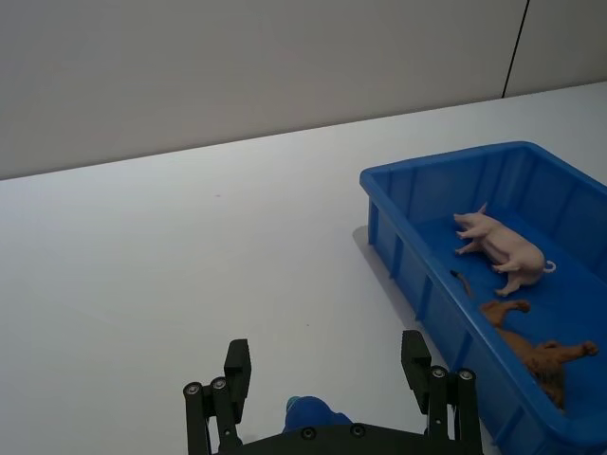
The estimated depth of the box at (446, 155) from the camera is 33.9 cm.
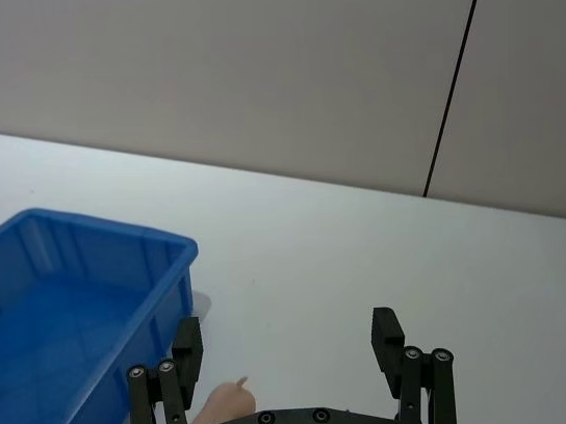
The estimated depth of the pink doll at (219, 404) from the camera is 24.7 cm.
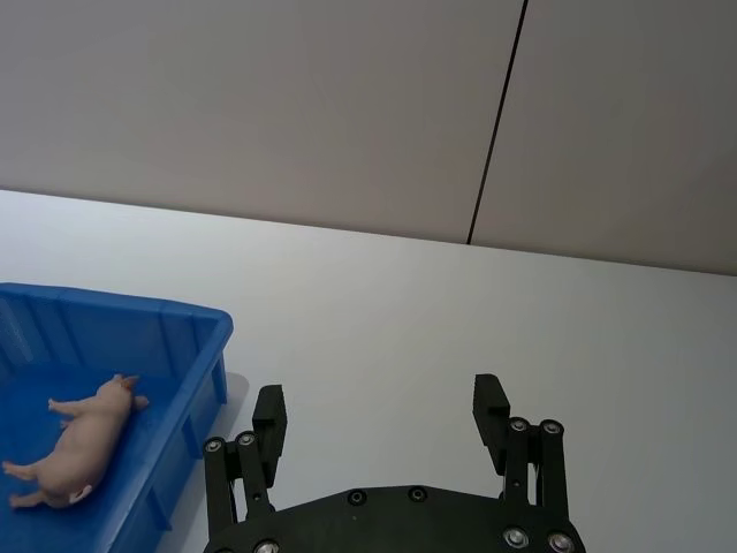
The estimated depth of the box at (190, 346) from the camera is 32.6 cm.
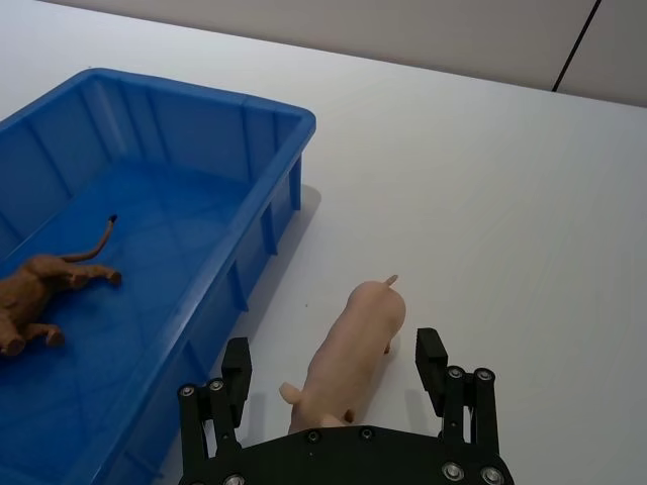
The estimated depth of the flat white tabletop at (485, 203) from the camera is 31.4 cm.
